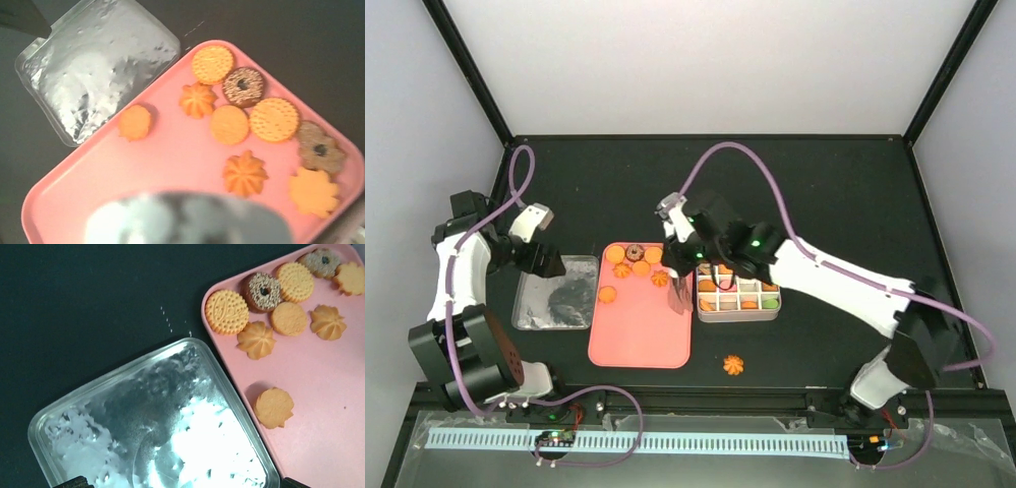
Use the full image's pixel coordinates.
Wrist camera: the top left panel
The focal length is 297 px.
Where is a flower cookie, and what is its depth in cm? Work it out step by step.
Location: (245, 174)
Edge pixels: (239, 155), (251, 195)
Size in pixels = sqrt((251 - 239)^2 + (195 - 155)^2) = 42 px
Physical size: about 3.8 cm
Distance from the camera = focal length * physical size / size in pixels = 297 * 3.8 / 42 = 26.9 cm
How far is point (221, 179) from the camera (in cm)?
29.4
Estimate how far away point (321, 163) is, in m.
0.268
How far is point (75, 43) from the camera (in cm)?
41.4
